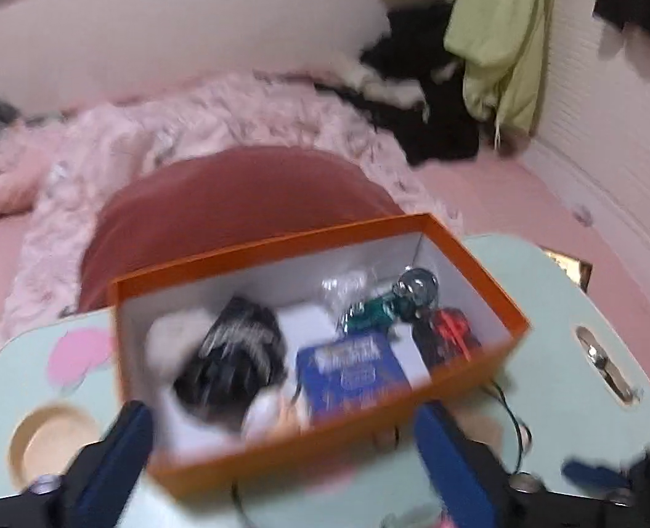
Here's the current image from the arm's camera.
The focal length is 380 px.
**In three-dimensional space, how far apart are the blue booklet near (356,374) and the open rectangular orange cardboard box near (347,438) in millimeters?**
Approximately 49 millimeters.

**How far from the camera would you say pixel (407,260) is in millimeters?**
319 millimeters, roughly.

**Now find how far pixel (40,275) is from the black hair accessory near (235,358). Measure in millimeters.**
Around 432 millimeters, point to point.

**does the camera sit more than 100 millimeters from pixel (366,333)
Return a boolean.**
True

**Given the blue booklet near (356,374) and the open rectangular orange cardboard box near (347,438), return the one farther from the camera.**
The farther one is the blue booklet.

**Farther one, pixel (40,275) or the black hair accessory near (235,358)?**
That's pixel (40,275).

